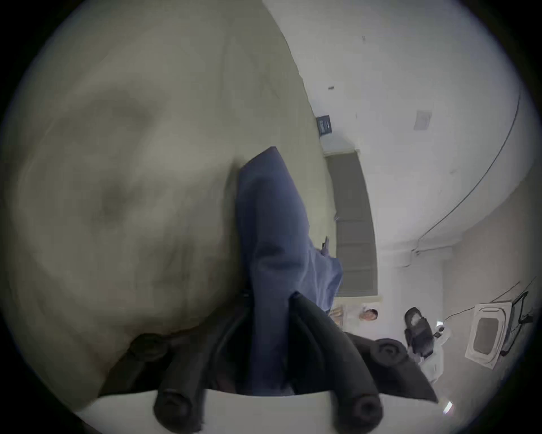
the spot at pixel column 363, row 193 distance from lens: 1.034 metres.
the spot at pixel column 383, row 271 depth beyond the spot at pixel column 380, row 298: 2.885 metres.
camera range to the spot at pixel column 341, row 195: 1.074 metres.
